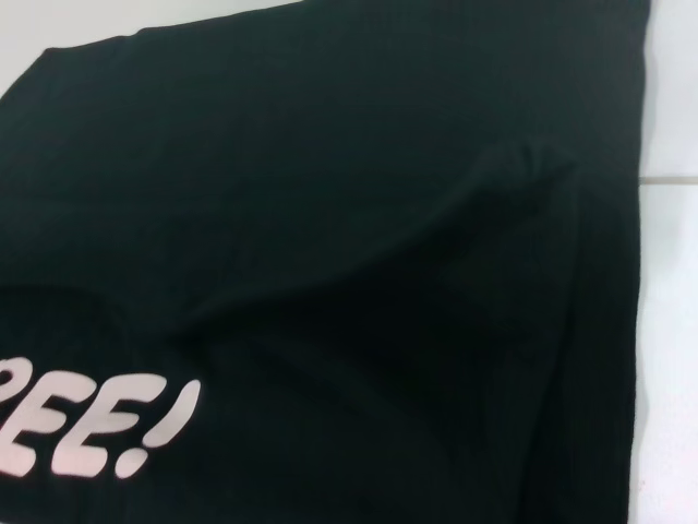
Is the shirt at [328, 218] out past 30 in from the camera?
Nope
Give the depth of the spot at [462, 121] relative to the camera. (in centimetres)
Around 36.7 cm
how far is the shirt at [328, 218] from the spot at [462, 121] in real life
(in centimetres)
Around 9.4 cm
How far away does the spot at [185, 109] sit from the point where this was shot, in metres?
Around 0.476 m
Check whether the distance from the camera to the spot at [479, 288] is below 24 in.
Yep
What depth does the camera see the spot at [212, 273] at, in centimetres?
Around 34.5 cm
